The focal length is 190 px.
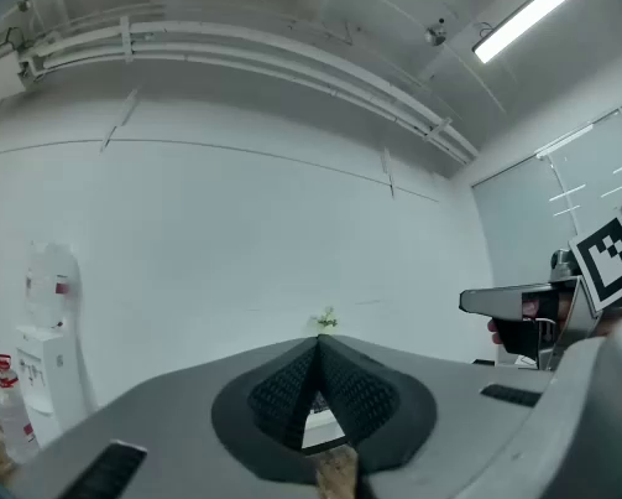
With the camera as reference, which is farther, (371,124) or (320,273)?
(371,124)

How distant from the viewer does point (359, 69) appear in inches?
39.99

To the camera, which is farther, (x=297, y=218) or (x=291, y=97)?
(x=291, y=97)

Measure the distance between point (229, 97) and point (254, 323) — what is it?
1.755m

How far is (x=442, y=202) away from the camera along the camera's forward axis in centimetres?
198.3

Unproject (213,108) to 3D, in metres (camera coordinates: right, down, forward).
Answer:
(-0.789, -1.103, 1.166)

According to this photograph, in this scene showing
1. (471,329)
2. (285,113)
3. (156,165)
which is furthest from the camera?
(471,329)

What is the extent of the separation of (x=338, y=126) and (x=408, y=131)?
1268 millimetres

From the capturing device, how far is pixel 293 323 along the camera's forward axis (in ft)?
3.544

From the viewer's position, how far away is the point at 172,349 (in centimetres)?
81.2

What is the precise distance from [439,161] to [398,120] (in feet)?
4.408

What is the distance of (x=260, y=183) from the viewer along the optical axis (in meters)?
1.175

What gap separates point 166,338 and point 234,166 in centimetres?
110.2

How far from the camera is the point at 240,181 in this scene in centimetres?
112.9

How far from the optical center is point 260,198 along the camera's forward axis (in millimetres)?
1155

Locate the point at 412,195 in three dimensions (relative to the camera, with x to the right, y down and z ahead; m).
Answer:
(1.065, -0.569, 1.756)

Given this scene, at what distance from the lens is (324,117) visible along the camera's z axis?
1.567 m

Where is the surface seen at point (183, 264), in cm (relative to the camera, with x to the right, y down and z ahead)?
(-69.7, 8.7, 92.2)

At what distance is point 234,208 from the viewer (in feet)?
3.553

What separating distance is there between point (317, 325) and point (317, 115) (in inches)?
70.47

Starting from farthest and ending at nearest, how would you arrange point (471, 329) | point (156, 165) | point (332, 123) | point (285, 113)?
point (471, 329), point (332, 123), point (285, 113), point (156, 165)

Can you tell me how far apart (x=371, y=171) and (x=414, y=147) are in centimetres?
110.9

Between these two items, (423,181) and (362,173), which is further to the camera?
(423,181)
